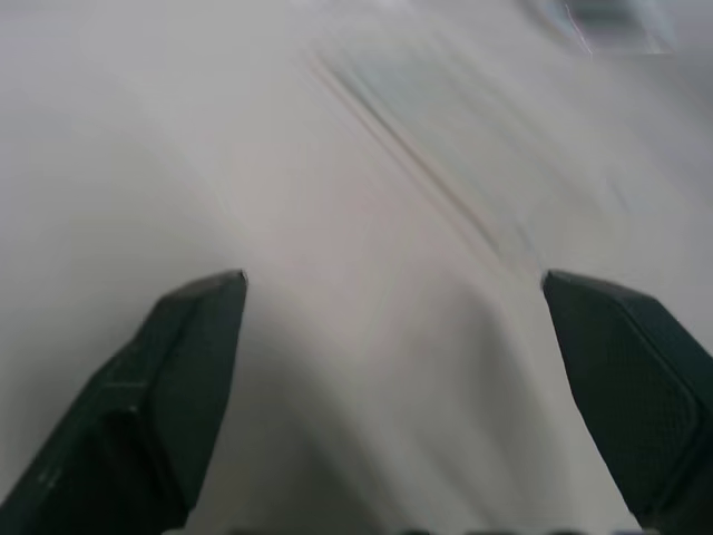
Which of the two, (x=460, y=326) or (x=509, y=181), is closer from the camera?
(x=460, y=326)

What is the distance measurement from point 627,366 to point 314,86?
155mm

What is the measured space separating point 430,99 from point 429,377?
0.129 meters

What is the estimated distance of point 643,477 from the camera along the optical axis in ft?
0.215

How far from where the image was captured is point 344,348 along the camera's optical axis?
11.0 cm

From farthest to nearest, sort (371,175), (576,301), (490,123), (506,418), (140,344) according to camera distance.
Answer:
(490,123), (371,175), (506,418), (576,301), (140,344)

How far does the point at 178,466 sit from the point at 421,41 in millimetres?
225

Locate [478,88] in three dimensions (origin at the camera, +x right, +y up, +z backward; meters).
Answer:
(0.057, 0.084, -0.205)

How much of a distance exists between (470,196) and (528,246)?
0.027m

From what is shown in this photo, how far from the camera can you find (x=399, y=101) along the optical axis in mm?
185

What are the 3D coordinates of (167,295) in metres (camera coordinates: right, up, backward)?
(-0.033, -0.005, -0.076)

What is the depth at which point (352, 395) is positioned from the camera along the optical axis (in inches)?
4.11

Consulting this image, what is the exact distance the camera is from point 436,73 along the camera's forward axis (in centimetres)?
20.7

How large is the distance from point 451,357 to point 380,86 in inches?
5.03

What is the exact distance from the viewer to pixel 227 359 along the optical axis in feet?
0.276

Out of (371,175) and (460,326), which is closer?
(460,326)

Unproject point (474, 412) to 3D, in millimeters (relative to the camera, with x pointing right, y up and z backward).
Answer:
(29, -35, -107)

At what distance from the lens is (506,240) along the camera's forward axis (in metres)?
0.143

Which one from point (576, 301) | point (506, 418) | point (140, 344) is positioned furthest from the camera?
point (506, 418)

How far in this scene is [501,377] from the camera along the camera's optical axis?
11.3 centimetres

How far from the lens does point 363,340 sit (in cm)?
11.3

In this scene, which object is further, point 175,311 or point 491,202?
point 491,202

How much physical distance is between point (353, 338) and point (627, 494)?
0.064 metres
